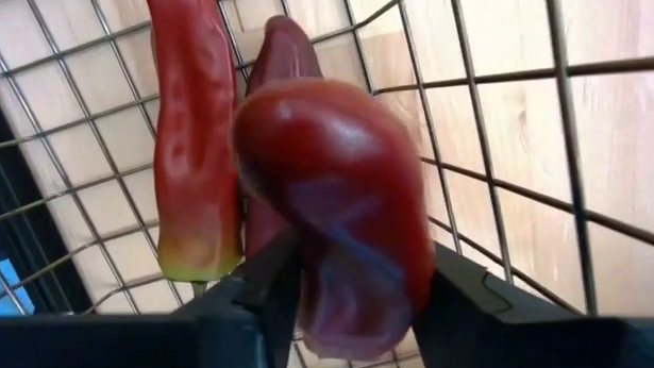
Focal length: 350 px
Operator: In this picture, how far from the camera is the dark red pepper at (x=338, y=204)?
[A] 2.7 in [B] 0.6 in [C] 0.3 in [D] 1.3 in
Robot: [A]
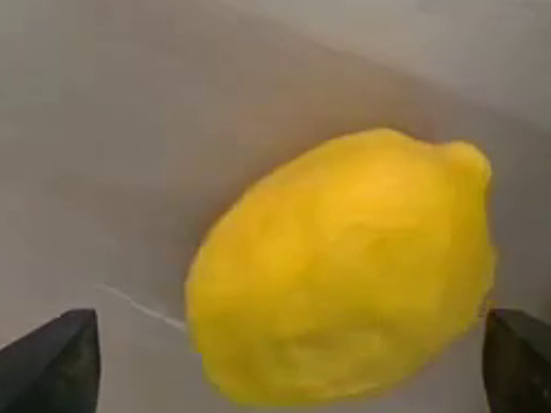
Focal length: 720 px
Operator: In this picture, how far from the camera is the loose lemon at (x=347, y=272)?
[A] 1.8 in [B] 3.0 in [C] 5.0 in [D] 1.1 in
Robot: [C]
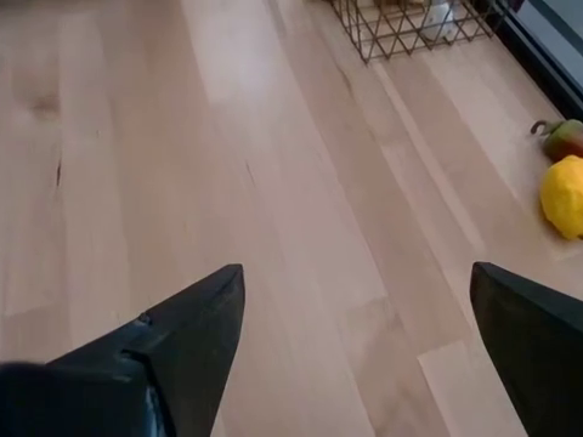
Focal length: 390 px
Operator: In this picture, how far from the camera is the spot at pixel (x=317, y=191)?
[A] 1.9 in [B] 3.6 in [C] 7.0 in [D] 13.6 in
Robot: [D]
